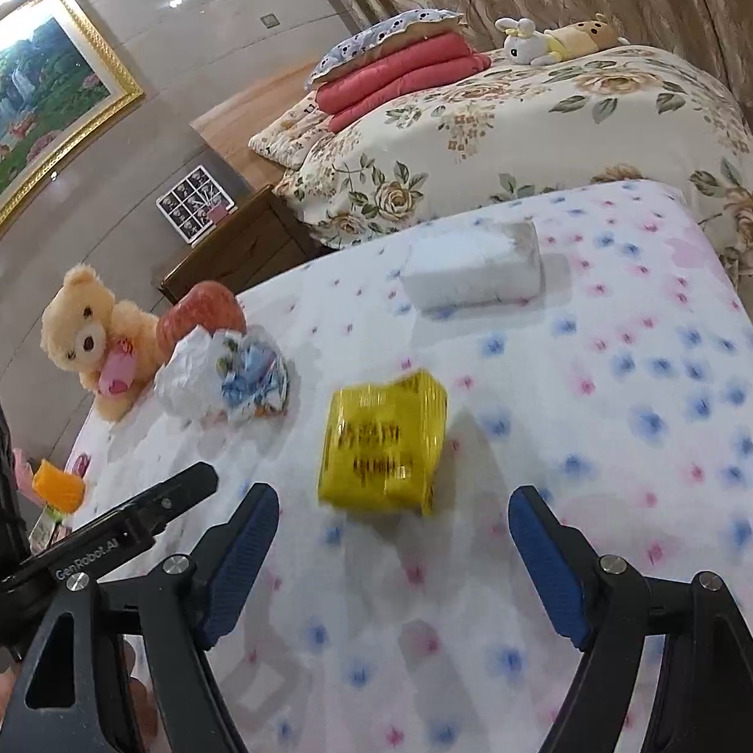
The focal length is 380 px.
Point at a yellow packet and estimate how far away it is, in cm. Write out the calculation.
Position in the image: (383, 444)
Edge pixels: (325, 430), (441, 451)
Size in pixels = √((441 - 325)² + (451 - 430)²) = 118 px
Physical size ≈ 4.4 cm
Depth = focal length · physical size / size in pixels = 380 · 4.4 / 118 = 14.2 cm
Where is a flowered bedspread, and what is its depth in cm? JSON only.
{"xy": [625, 398], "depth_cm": 13.4}
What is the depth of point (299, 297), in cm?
34.7
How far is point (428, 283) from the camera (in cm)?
21.4
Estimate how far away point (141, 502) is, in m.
0.136
